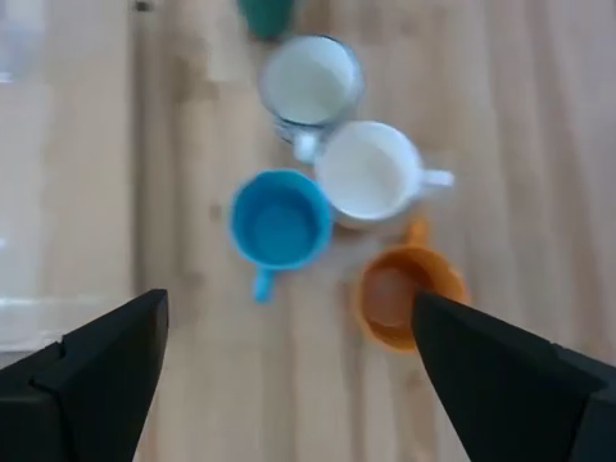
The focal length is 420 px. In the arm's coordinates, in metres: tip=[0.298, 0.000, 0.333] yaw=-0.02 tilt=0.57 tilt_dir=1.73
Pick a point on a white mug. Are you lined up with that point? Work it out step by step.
White mug: at (311, 85)
Where the gripper would land: (300, 319)
Offset right in the image ≈ 0.016 m
Offset up in the image ≈ 0.201 m
Image right, in the arm's axes = (cos(yaw), sin(yaw)) = (cos(-0.02), sin(-0.02)) = (1.000, -0.020)
Image up, in the arm's axes = (-sin(yaw), cos(yaw)) = (0.020, 1.000)
Move = offset right × image right + offset up × image up = 0.016 × (1.000, -0.020) + 0.201 × (0.020, 1.000) = (0.020, 0.201) m
New position = tip + move = (0.298, 0.000) + (0.020, 0.201) = (0.318, 0.201) m
Distance to move = √(0.020² + 0.201²) = 0.202 m
Lined up (within 0.02 m)? 0.202 ≥ 0.02, so no
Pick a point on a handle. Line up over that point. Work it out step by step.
Handle: at (306, 140)
Where the gripper would land: (300, 319)
Offset right in the image ≈ 0.009 m
Offset up in the image ≈ 0.149 m
Image right, in the arm's axes = (cos(yaw), sin(yaw)) = (cos(-0.02), sin(-0.02)) = (1.000, -0.020)
Image up, in the arm's axes = (-sin(yaw), cos(yaw)) = (0.020, 1.000)
Move = offset right × image right + offset up × image up = 0.009 × (1.000, -0.020) + 0.149 × (0.020, 1.000) = (0.012, 0.149) m
New position = tip + move = (0.298, 0.000) + (0.012, 0.149) = (0.310, 0.149) m
Distance to move = √(0.012² + 0.149²) = 0.149 m
Lined up before moving (within 0.02 m)? 0.149 ≥ 0.02, so no
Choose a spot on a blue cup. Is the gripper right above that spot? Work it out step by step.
Blue cup: at (280, 213)
Where the gripper would land: (300, 319)
Offset right in the image ≈ -0.018 m
Offset up in the image ≈ 0.109 m
Image right, in the arm's axes = (cos(yaw), sin(yaw)) = (cos(-0.02), sin(-0.02)) = (1.000, -0.020)
Image up, in the arm's axes = (-sin(yaw), cos(yaw)) = (0.020, 1.000)
Move = offset right × image right + offset up × image up = -0.018 × (1.000, -0.020) + 0.109 × (0.020, 1.000) = (-0.016, 0.109) m
New position = tip + move = (0.298, 0.000) + (-0.016, 0.109) = (0.282, 0.109) m
Distance to move = √((-0.016)² + 0.109²) = 0.110 m
Lined up (within 0.02 m)? 0.110 ≥ 0.02, so no
